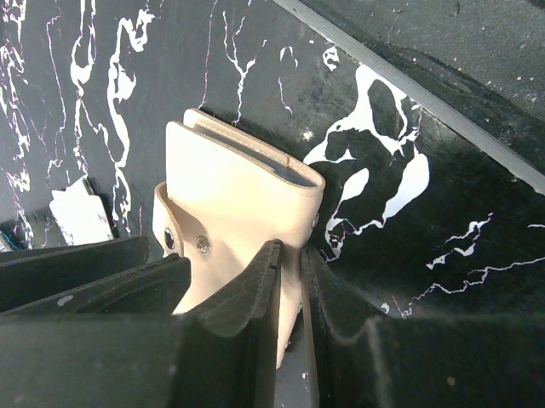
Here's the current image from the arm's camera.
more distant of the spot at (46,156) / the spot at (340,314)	the spot at (46,156)
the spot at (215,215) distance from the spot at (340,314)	10 centimeters
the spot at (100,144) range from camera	24 centimeters
